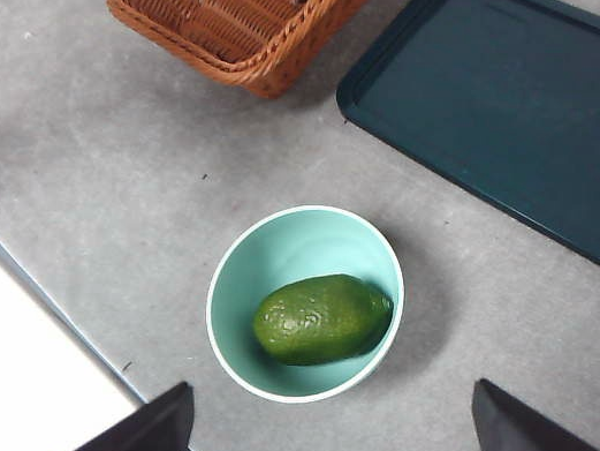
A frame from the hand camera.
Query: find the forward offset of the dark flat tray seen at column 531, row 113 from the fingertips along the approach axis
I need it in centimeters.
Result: 27.9 cm.
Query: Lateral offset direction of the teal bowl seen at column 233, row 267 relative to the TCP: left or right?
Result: Left.
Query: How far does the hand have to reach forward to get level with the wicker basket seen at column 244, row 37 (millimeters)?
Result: 395 mm.
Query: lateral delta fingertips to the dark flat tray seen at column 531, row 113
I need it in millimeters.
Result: 139 mm to the right.
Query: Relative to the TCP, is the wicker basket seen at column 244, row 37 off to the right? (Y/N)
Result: N.
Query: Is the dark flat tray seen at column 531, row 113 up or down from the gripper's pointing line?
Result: Up.
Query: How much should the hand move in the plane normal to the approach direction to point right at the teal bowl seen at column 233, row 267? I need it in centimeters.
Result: 6.3 cm to the left, 4.2 cm down.
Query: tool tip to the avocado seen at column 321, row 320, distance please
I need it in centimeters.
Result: 17.6 cm.
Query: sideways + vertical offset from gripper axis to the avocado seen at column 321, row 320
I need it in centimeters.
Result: 0.7 cm to the left, 6.1 cm down.
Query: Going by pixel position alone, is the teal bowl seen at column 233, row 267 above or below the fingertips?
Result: Above.
